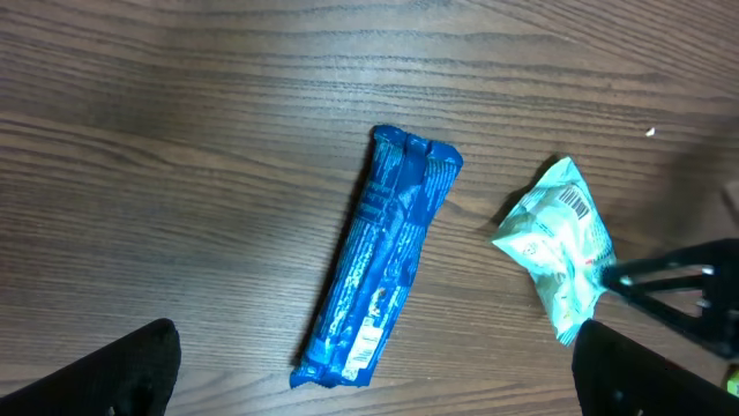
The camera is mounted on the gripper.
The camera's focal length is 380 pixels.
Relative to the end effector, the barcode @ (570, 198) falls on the right.
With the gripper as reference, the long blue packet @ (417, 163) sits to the right.
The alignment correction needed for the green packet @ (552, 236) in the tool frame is 13.0 centimetres right and 6.3 centimetres down.
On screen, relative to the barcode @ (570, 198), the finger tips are lower.
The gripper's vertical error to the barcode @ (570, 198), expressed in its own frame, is 4.0 centimetres down.
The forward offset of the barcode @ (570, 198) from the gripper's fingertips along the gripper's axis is 17.7 centimetres.
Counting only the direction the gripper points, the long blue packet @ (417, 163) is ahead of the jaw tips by 15.4 centimetres.
